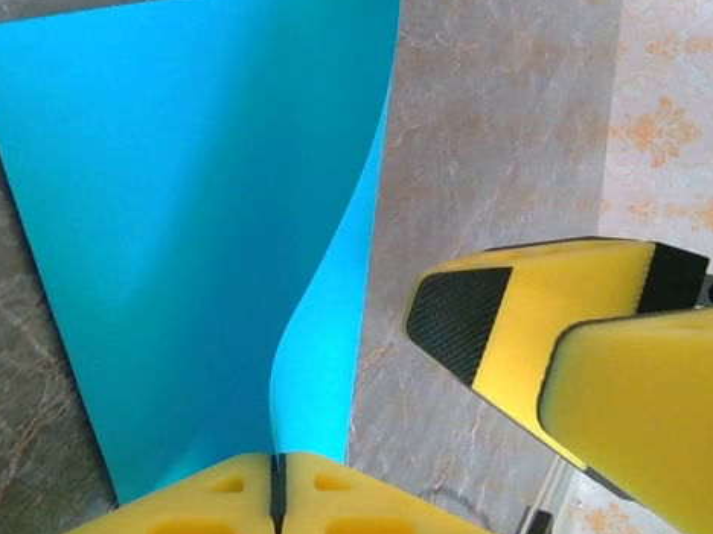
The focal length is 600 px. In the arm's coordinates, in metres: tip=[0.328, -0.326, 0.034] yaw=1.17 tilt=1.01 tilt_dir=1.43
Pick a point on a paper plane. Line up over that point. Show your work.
Paper plane: pixel (186, 200)
Spot straight below the gripper: (176, 445)
Offset right in the image ≈ 0.000 m
Offset up in the image ≈ 0.043 m
Image right, in the arm's axes = (cos(yaw), sin(yaw)) = (cos(1.17), sin(1.17)) = (0.390, 0.921)
Image up, in the arm's axes = (-sin(yaw), cos(yaw)) = (-0.921, 0.390)
Move = offset right × image right + offset up × image up = 0.000 × (0.390, 0.921) + 0.043 × (-0.921, 0.390) = (-0.040, 0.017) m
New position = tip + move = (0.328, -0.326) + (-0.040, 0.017) = (0.288, -0.309) m
Distance to move = √((-0.040)² + 0.017²) = 0.043 m
Already lined up (within 0.02 m)? 0.043 ≥ 0.02, so no
